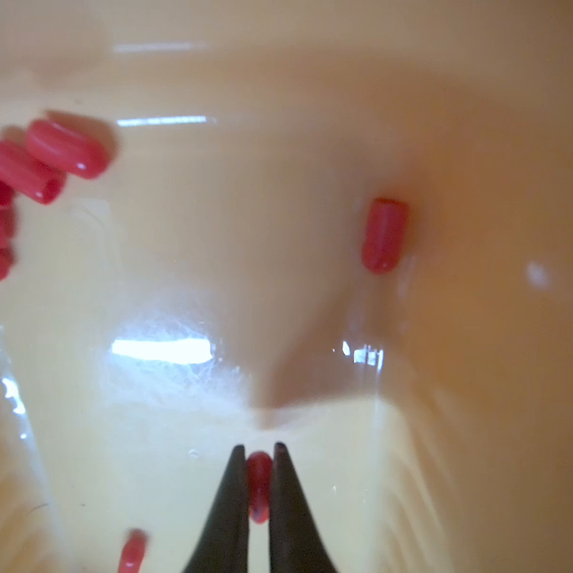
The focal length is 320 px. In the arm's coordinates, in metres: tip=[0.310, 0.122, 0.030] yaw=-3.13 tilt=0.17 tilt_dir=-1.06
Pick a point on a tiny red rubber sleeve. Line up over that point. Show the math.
Tiny red rubber sleeve: pixel (9, 162)
Where the gripper would land: (263, 418)
Error right in the picture ≈ -0.066 m
Error up in the picture ≈ 0.079 m
Picture right, in the arm's axes = (cos(yaw), sin(yaw)) = (cos(-3.13), sin(-3.13)) = (-1.000, -0.012)
Picture up, in the arm's axes = (-sin(yaw), cos(yaw)) = (0.012, -1.000)
Move = error right * picture right + error up * picture up = -0.066 * (-1.000, -0.012) + 0.079 * (0.012, -1.000) = (0.067, -0.078) m
Target = tip + move = (0.310, 0.122) + (0.067, -0.078) = (0.377, 0.044) m
Length of the move = sqrt(0.067^2 + (-0.078)^2) = 0.103 m
Lined up to begin with (within 0.02 m)? 0.103 >= 0.02, so no
